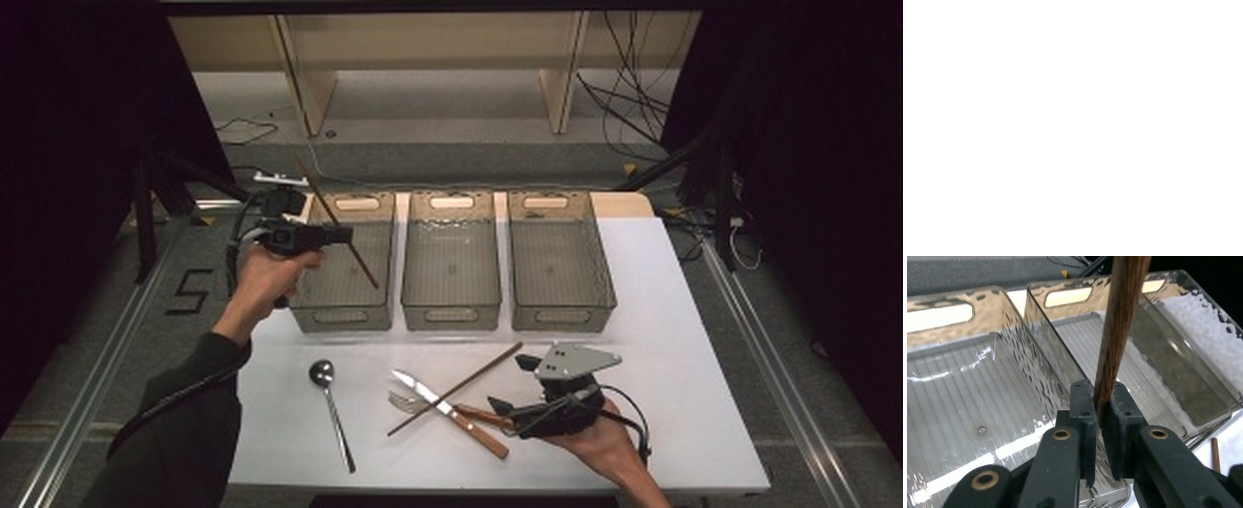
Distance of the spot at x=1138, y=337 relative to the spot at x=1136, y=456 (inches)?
about 12.6 inches
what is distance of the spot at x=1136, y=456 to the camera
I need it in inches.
about 3.0 inches
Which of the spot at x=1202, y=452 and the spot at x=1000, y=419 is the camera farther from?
the spot at x=1202, y=452
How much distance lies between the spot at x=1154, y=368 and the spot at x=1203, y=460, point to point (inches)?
about 5.9 inches
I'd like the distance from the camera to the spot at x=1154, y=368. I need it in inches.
about 14.3 inches
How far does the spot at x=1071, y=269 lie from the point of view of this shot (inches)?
about 61.3 inches
